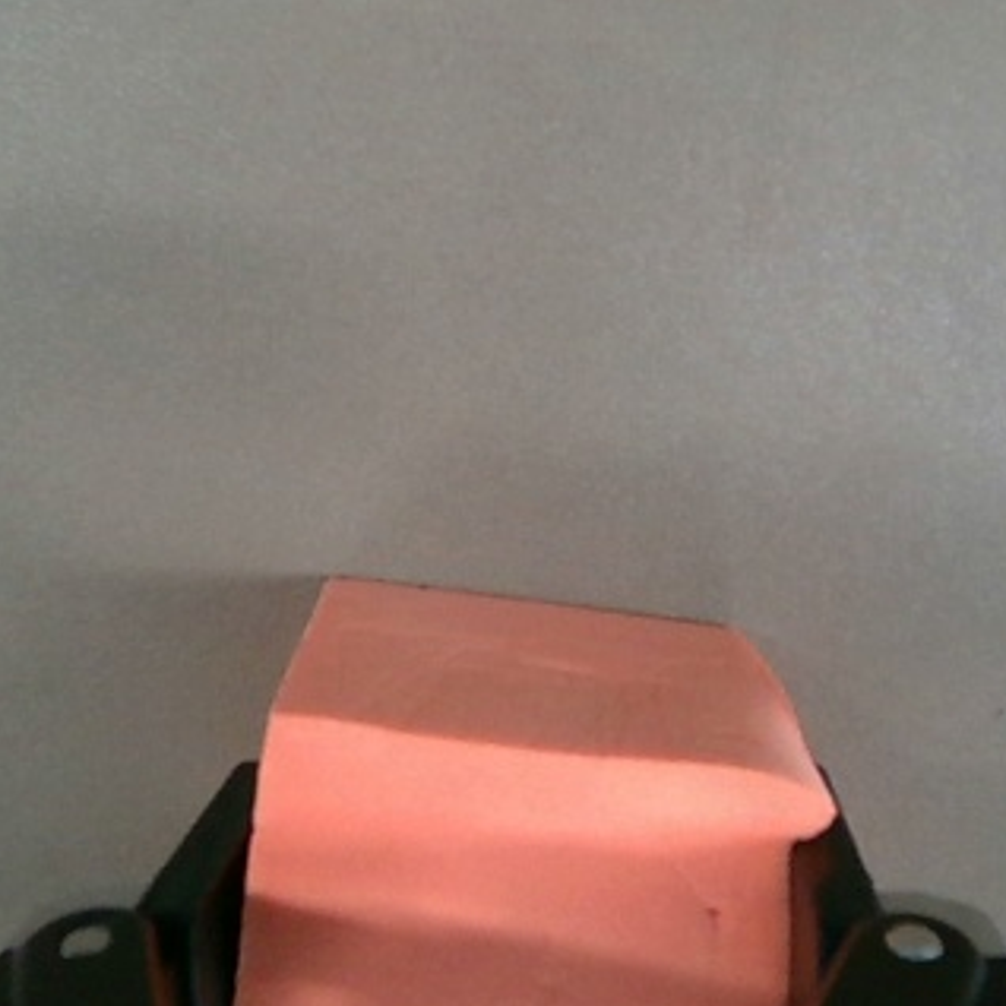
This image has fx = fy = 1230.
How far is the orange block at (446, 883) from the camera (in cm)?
13.0
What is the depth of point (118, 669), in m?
0.172
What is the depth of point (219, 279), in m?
0.169
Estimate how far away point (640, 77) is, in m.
0.173
